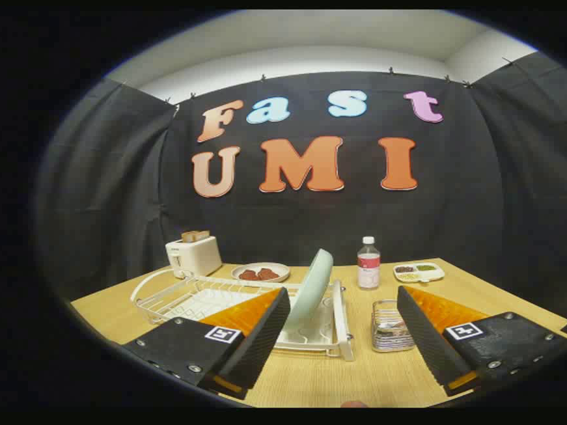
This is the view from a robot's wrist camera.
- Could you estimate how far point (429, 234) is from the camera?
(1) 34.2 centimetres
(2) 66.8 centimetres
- (2)
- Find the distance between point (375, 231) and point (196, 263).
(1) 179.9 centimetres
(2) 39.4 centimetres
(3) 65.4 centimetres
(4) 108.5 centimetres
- (3)
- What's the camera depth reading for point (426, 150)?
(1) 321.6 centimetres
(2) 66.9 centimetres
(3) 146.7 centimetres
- (2)
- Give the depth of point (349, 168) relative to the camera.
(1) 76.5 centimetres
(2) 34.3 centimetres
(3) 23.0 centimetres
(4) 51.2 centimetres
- (1)
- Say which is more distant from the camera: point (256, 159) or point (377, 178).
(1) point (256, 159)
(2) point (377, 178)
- (1)
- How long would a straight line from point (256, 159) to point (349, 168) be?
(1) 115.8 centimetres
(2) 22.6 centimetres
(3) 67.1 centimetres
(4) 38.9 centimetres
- (4)
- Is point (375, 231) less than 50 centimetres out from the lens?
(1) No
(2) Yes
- (1)
